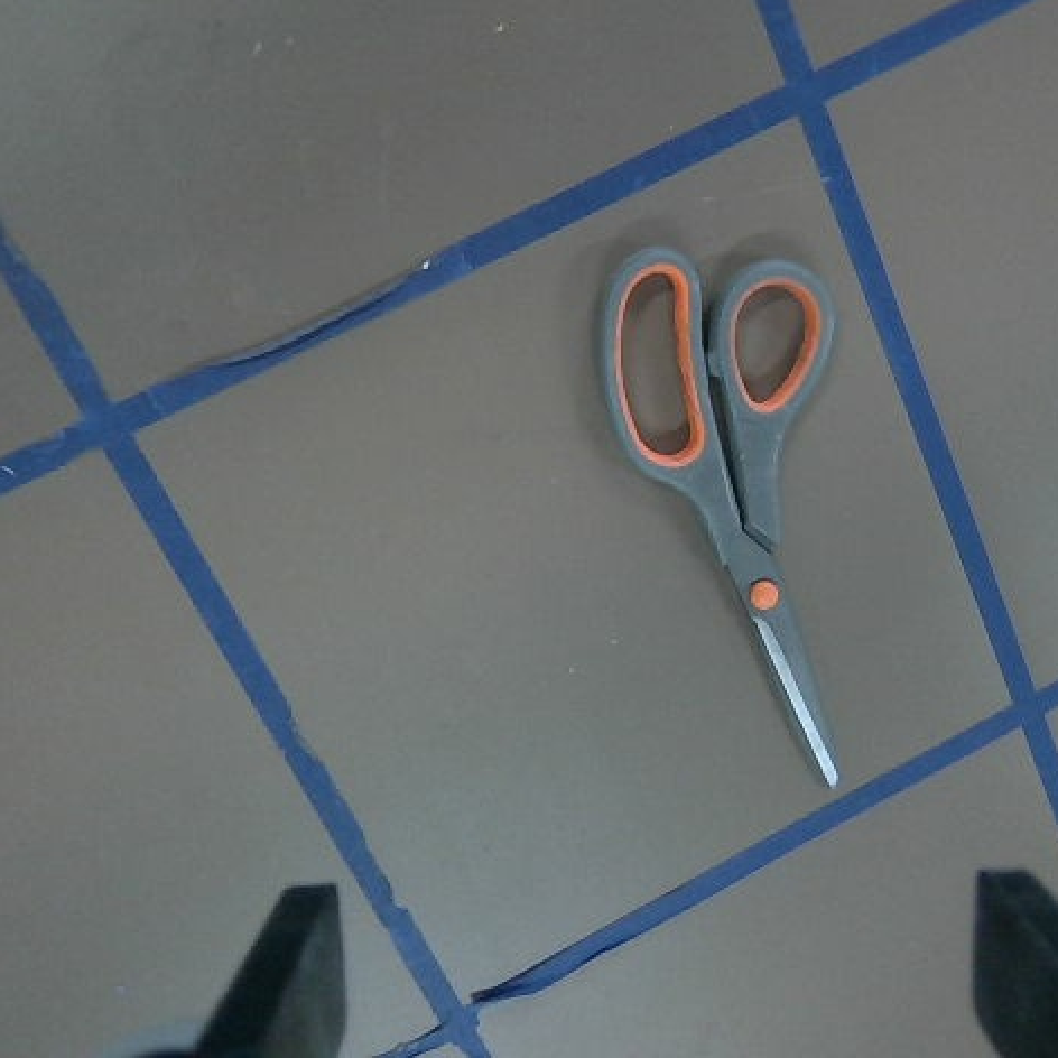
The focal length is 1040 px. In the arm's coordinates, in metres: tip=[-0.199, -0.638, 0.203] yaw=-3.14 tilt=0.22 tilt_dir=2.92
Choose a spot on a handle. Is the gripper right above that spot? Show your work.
Handle: pixel (695, 469)
Spot straight below the gripper: (493, 616)
Gap right in the image ≈ 0.066 m
Gap up in the image ≈ 0.047 m
Image right, in the arm's axes = (cos(yaw), sin(yaw)) = (cos(-3.14), sin(-3.14)) = (-1.000, -0.002)
Image up, in the arm's axes = (-sin(yaw), cos(yaw)) = (0.002, -1.000)
Move = gap right × image right + gap up × image up = 0.066 × (-1.000, -0.002) + 0.047 × (0.002, -1.000) = (-0.066, -0.047) m
Goal = tip + move = (-0.199, -0.638) + (-0.066, -0.047) = (-0.265, -0.685) m
Length of the move = √((-0.066)² + (-0.047)²) = 0.081 m
Lined up (within 0.02 m)? 0.081 ≥ 0.02, so no
